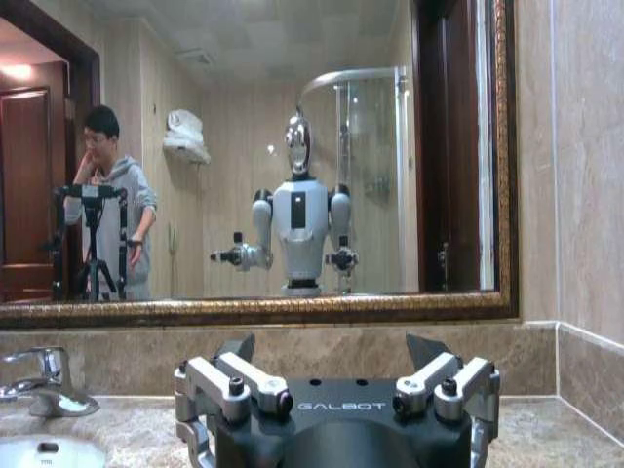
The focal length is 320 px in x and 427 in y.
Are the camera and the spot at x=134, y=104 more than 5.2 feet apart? Yep.
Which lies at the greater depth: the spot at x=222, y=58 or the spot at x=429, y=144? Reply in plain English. The spot at x=222, y=58 is more distant.
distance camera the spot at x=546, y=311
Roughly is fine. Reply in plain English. About 2 feet from the camera.
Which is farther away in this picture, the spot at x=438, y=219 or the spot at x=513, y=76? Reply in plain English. It's the spot at x=438, y=219.
